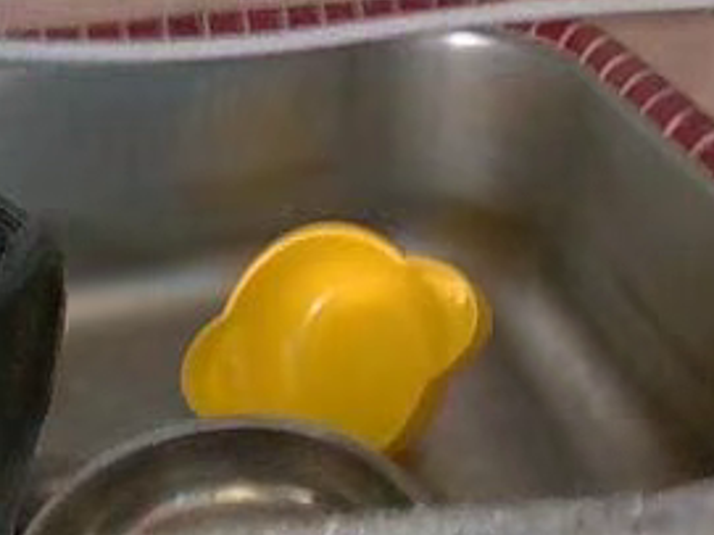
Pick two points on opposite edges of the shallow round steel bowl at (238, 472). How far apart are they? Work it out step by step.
True span ≈ 12.8 cm
Endpoints: (53, 495), (377, 455)
Span in pixels = √((377 − 53)² + (495 − 455)²) = 326 px
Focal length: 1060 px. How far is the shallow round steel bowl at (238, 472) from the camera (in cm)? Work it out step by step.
Depth = focal length × true span / span in pixels = 1060 × 12.8 / 326 = 41.6 cm
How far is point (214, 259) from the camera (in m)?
0.555
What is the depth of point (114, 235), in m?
0.538
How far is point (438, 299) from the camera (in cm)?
46.1
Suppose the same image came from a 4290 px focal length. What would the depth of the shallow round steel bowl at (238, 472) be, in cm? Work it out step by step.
Depth = focal length × true span / span in pixels = 4290 × 12.8 / 326 = 168.4 cm
